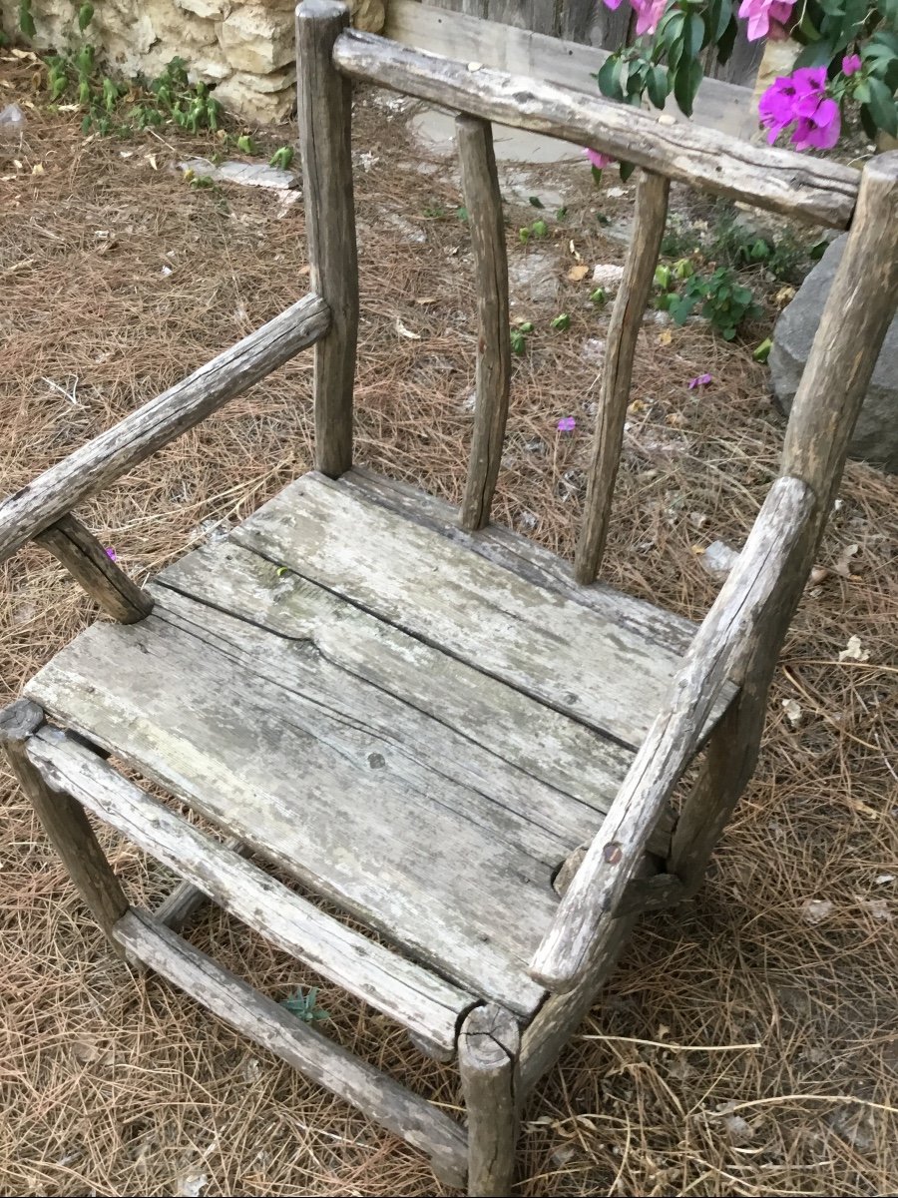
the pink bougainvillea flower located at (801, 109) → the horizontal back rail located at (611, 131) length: 32 cm
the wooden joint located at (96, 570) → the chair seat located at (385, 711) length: 29 cm
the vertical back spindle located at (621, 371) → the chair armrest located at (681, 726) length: 33 cm
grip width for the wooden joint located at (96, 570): 4 cm
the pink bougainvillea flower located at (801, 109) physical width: 8 cm
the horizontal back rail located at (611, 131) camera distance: 116 cm
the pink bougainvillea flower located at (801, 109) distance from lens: 139 cm
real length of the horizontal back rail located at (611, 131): 42 cm
